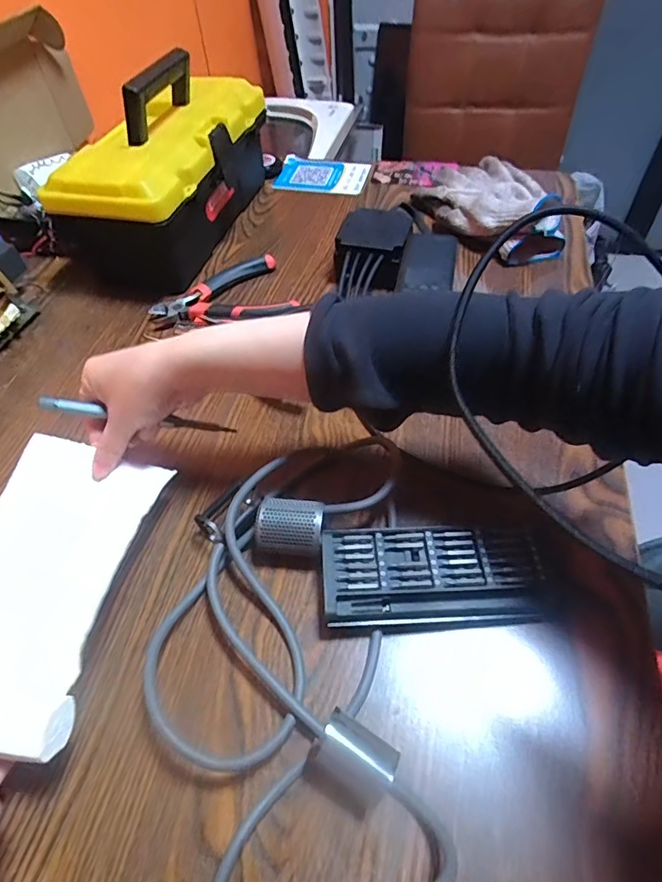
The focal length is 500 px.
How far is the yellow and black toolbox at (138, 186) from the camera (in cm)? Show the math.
Endpoints: (244, 80), (100, 274)
Physical size ≈ 27.9 cm
Size in pixels = √((244 − 100)² + (274 − 80)²) = 242 px
Distance from the camera = focal length × physical size ÷ size in pixels = 500 × 27.9 ÷ 242 = 57.6 cm
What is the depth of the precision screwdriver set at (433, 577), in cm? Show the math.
Endpoints: (321, 580), (543, 571)
Physical size ≈ 15.0 cm
Size in pixels = √((543 − 321)² + (580 − 571)²) = 222 px
Distance from the camera = focal length × physical size ÷ size in pixels = 500 × 15.0 ÷ 222 = 33.8 cm
